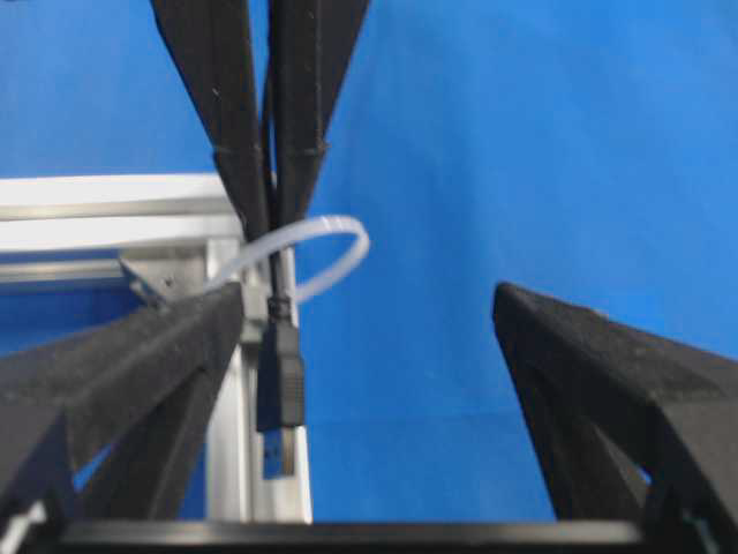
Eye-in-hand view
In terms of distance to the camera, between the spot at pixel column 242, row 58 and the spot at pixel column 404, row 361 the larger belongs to the spot at pixel column 404, row 361.
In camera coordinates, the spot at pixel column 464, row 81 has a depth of 35 cm.
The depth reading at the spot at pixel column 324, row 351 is 27 cm.
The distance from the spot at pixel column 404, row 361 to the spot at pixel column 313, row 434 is 4 cm.
